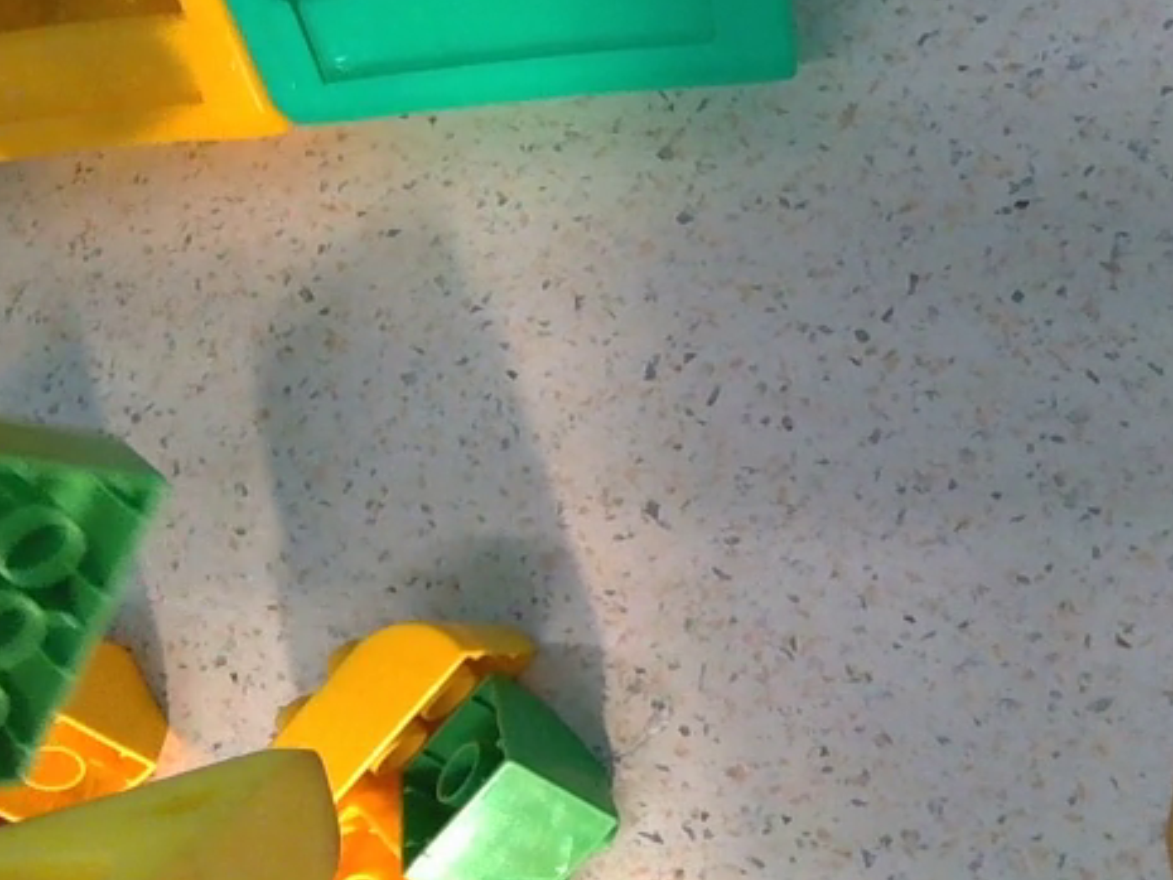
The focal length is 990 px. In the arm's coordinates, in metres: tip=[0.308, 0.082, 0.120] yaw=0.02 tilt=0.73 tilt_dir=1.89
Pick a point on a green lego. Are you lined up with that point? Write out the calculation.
Green lego: pixel (505, 795)
Going straight down, the gripper lands at: (886, 728)
Error right in the picture: about -0.069 m
Error up in the picture: about -0.012 m
Picture right, in the arm's axes = (cos(yaw), sin(yaw)) = (cos(0.02), sin(0.02)) = (1.000, 0.020)
Picture up, in the arm's axes = (-sin(yaw), cos(yaw)) = (-0.020, 1.000)
Move = error right * picture right + error up * picture up = -0.069 * (1.000, 0.020) + (-0.012) * (-0.020, 1.000) = (-0.069, -0.013) m
Goal = tip + move = (0.308, 0.082) + (-0.069, -0.013) = (0.239, 0.069) m
Length of the move = sqrt((-0.069)^2 + (-0.013)^2) = 0.070 m
Lined up (within 0.02 m)? 0.070 >= 0.02, so no
